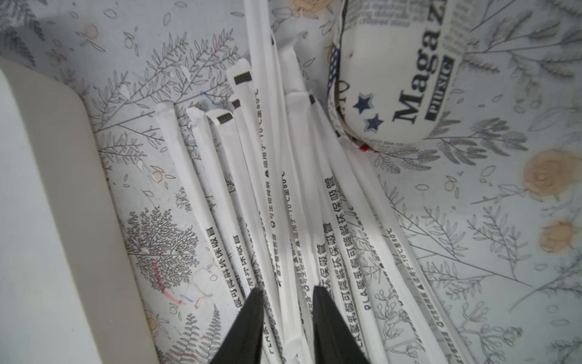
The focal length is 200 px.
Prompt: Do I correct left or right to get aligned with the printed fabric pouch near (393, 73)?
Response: right

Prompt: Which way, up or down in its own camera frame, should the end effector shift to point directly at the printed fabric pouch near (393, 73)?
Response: up

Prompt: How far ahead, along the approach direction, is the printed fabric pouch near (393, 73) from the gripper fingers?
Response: 41 millimetres

